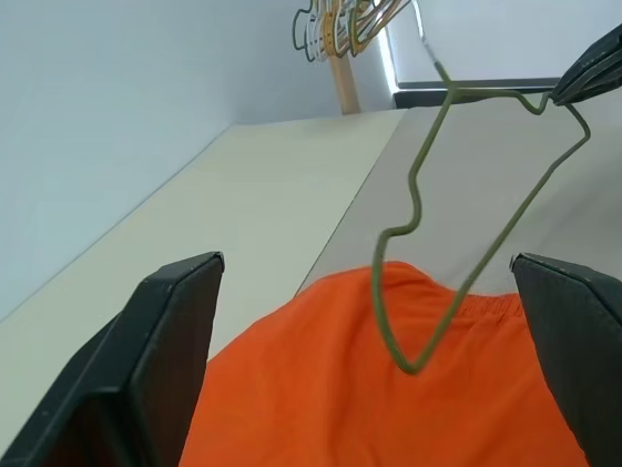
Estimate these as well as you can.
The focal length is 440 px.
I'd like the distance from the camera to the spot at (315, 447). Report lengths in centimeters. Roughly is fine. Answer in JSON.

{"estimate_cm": 28}

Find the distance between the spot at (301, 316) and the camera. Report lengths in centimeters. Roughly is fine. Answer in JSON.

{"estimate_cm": 38}

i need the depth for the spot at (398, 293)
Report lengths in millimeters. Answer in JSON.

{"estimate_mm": 385}

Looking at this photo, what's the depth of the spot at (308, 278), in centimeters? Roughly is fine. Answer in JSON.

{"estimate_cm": 48}

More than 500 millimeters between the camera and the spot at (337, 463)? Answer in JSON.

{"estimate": false}

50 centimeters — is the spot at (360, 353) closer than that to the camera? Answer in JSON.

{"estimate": true}

